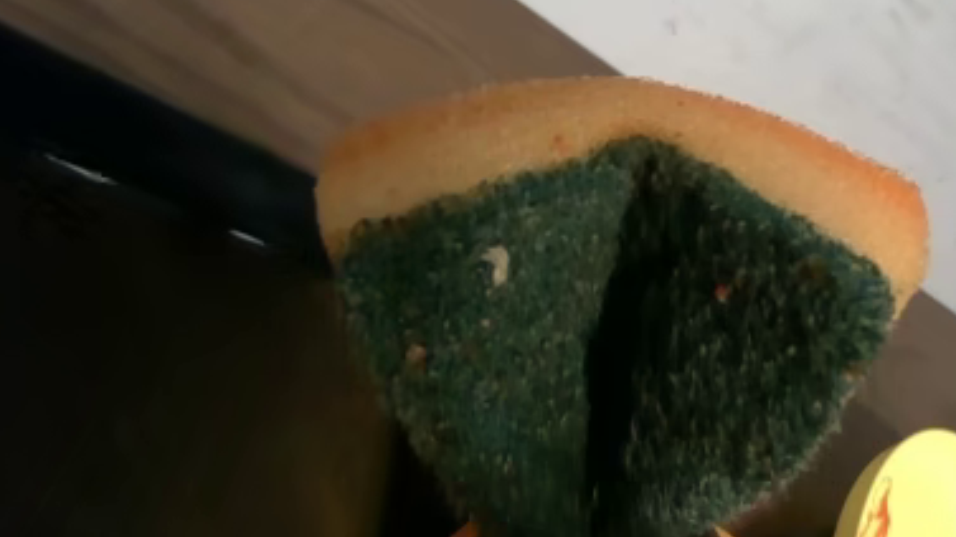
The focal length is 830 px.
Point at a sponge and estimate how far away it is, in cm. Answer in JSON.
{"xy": [630, 262], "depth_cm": 6.6}
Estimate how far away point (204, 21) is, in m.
0.29
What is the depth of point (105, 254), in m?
0.23
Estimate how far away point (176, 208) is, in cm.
25.1
